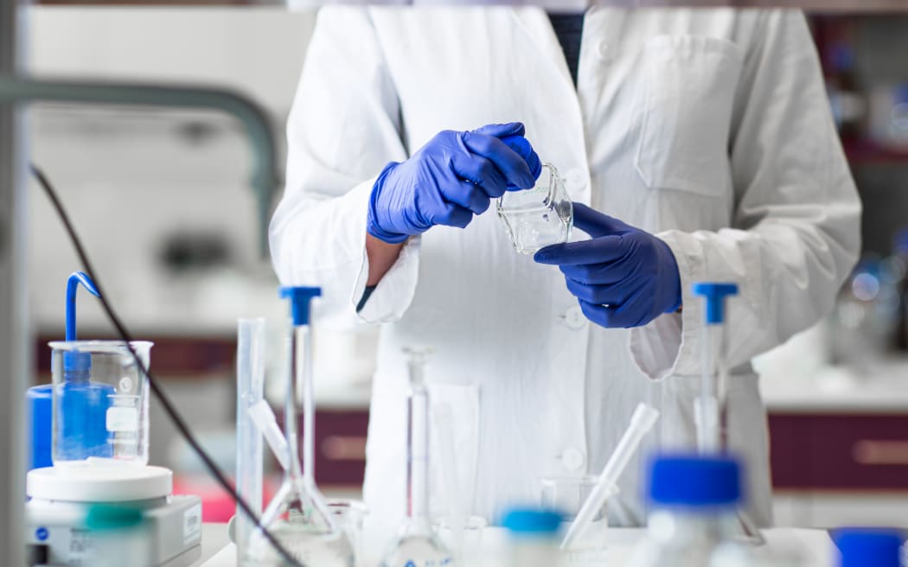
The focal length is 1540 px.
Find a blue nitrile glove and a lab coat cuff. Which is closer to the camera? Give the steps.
Blue nitrile glove: at (451, 181), depth: about 144.8 cm
Lab coat cuff: at (678, 327), depth: about 165.3 cm
Comparison: 144.8 < 165.3
Closer: blue nitrile glove
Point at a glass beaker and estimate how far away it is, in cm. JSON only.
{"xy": [100, 402], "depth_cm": 144.6}
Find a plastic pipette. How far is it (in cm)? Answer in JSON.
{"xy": [612, 471], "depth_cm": 135.5}
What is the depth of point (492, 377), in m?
1.75
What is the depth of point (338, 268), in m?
1.65
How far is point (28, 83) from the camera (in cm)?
108.9
